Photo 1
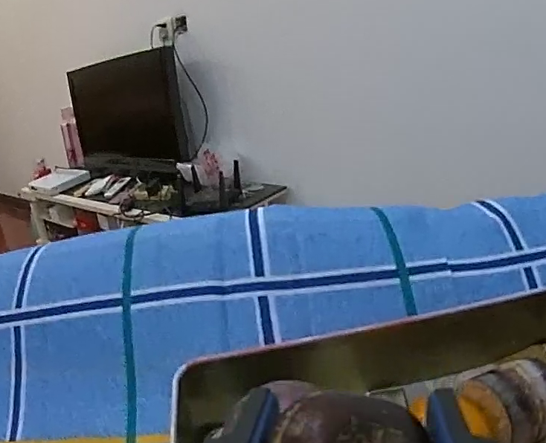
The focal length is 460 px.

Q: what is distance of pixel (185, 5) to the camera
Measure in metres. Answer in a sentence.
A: The camera is 1.59m from pixel (185, 5).
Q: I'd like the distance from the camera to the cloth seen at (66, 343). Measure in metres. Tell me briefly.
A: Estimated at 0.24m.
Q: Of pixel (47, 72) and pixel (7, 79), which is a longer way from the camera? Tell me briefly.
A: Pixel (7, 79), by depth.
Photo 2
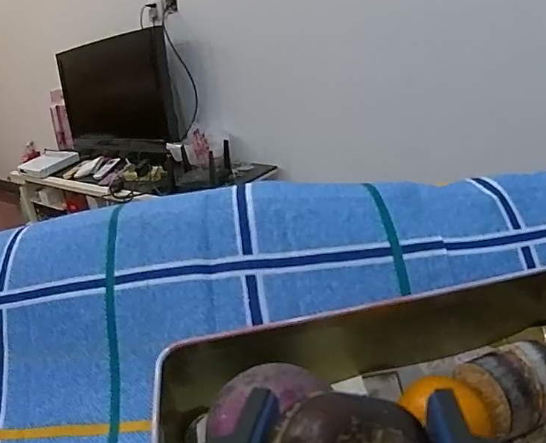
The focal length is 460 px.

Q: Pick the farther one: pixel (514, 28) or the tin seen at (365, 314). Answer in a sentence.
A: Pixel (514, 28) is the more distant one.
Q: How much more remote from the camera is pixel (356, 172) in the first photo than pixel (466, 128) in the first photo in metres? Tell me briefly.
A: Roughly 0.27m.
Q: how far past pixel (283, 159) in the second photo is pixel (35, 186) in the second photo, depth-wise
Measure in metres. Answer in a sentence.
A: Pixel (35, 186) in the second photo is 0.58m farther back.
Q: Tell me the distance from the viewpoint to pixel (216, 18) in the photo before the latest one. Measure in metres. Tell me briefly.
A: Roughly 1.52m from the viewpoint.
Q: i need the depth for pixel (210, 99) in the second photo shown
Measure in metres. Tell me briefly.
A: Maybe 1.64m.
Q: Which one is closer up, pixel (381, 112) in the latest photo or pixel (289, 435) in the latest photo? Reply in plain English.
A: Pixel (289, 435) in the latest photo, by the look of it.
